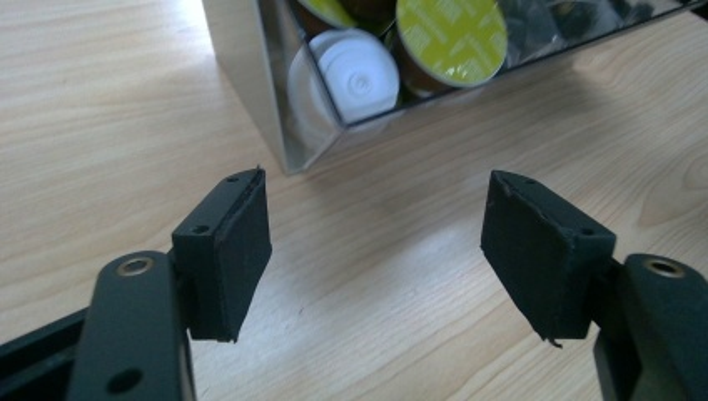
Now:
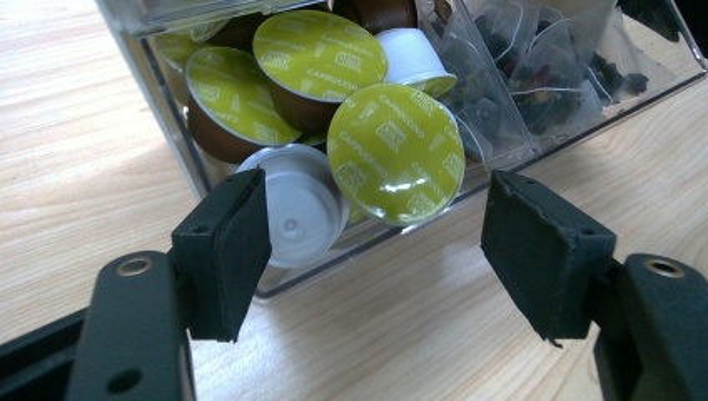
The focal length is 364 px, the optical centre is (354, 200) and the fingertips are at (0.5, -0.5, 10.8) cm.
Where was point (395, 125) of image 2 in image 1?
[452, 1]
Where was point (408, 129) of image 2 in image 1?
[462, 6]
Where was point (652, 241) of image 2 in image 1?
[648, 158]
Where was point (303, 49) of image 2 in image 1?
out of view
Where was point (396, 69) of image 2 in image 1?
out of view
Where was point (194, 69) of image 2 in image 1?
out of view
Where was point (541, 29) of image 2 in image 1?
out of view
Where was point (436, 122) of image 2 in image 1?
[484, 5]
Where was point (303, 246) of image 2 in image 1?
[371, 96]
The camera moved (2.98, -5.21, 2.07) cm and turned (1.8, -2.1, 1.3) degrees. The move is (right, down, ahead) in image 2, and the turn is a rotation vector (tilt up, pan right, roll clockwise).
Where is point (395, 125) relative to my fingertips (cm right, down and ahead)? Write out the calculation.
Same point in image 1: (452, 1)
Lens distortion: small
Without the rotation = (452, 1) rotated by (-1.8, 2.1, -1.3) degrees = (460, 11)
Shift in y = 11 − 125 = -114 px
Pixels from centre = 11 − 200 = -189 px
Depth = (focal length × move down − pixels from centre × move ahead) ÷ shift = (364 × (-5.21) − (-189) × 2.07) ÷ (-114) = (-1896.44 − (-391.23)) ÷ (-114) = -1505.21 ÷ (-114) = 13.2 cm
Right of the camera = (x − centre x) × depth ÷ focal length = (395 − 354) × 13.2 ÷ 364 = 1.5 cm
Down from the camera = (y − centre y) × depth ÷ focal length = (125 − 200) × 13.2 ÷ 364 = -2.7 cm
From the fingertips = (right, down, depth) − fingertips = (1.5, -2.7, 13.2) − (0.5, -0.5, 10.8) = (1.0, -2.2, 2.4) cm
If I closed now, would that point be between the fingertips? no
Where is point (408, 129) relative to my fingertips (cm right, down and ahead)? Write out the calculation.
Same point in image 1: (462, 6)
Lens distortion: small
Without the rotation = (462, 6) rotated by (-1.8, 2.1, -1.3) degrees = (470, 16)
Shift in y = 16 − 129 = -113 px
Pixels from centre = 16 − 200 = -184 px
Depth = (focal length × move down − pixels from centre × move ahead) ÷ shift = (364 × (-5.21) − (-184) × 2.07) ÷ (-113) = (-1896.44 − (-380.88)) ÷ (-113) = -1515.56 ÷ (-113) = 13.4 cm
Right of the camera = (x − centre x) × depth ÷ focal length = (408 − 354) × 13.4 ÷ 364 = 2.0 cm
Down from the camera = (y − centre y) × depth ÷ focal length = (129 − 200) × 13.4 ÷ 364 = -2.6 cm
From the fingertips = (right, down, depth) − fingertips = (2.0, -2.6, 13.4) − (0.5, -0.5, 10.8) = (1.5, -2.1, 2.6) cm
If I closed now, would that point be between the fingertips? no
